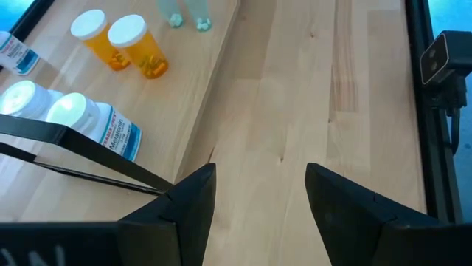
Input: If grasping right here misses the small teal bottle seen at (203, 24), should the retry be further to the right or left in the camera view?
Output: left
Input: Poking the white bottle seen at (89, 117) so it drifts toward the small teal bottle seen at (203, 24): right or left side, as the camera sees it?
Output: left
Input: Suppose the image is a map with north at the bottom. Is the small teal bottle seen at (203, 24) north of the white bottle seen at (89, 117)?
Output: no
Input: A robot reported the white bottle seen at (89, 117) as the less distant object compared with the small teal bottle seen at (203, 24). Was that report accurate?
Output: yes
